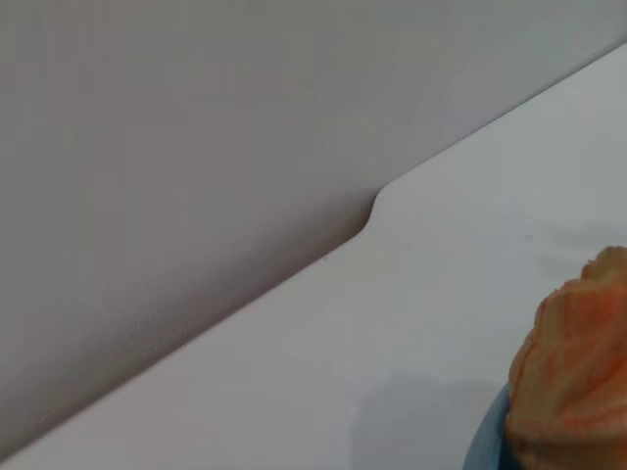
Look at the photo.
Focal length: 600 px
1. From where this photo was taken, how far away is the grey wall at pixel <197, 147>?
The z-distance from the camera to the grey wall at pixel <197, 147> is 29.0 cm.
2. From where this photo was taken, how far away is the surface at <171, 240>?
The z-distance from the camera to the surface at <171, 240> is 31.5 cm.
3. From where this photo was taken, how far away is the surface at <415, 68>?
The z-distance from the camera to the surface at <415, 68> is 37.8 cm.
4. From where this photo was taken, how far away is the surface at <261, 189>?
The z-distance from the camera to the surface at <261, 189> is 34.1 cm.
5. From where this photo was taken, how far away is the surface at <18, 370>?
The z-distance from the camera to the surface at <18, 370> is 29.3 cm.
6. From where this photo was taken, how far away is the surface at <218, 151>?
The z-distance from the camera to the surface at <218, 151> is 30.2 cm.
